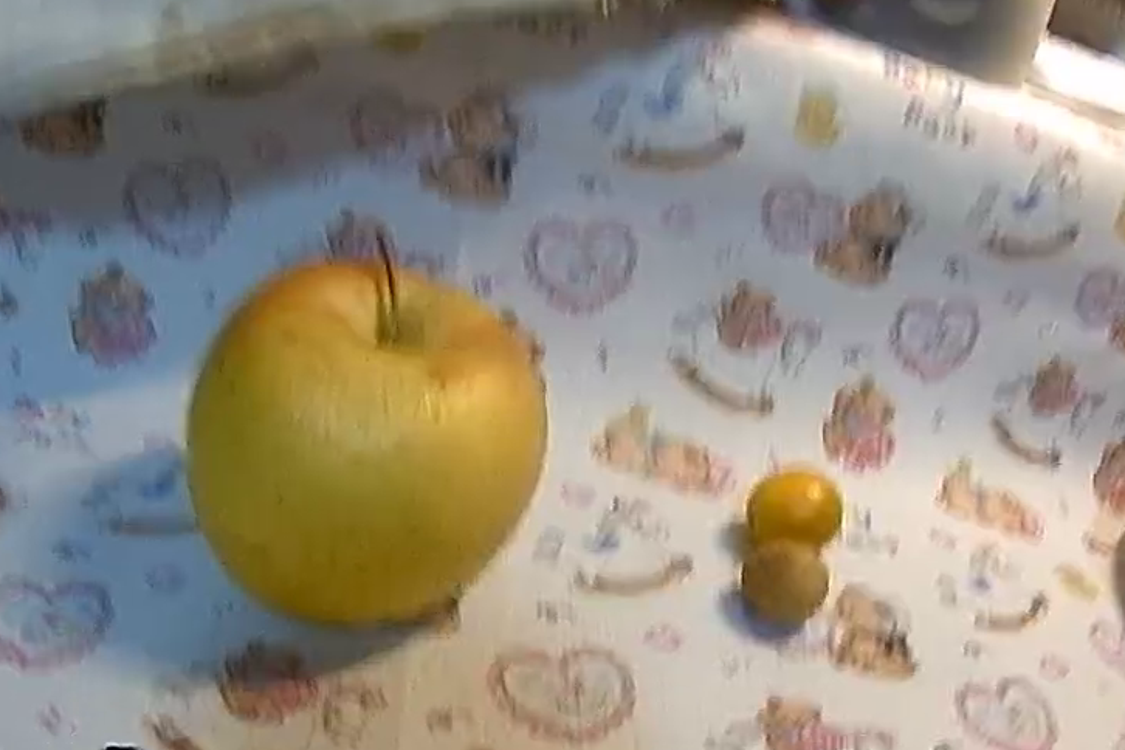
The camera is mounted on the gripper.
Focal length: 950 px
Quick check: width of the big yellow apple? 0.079 m.
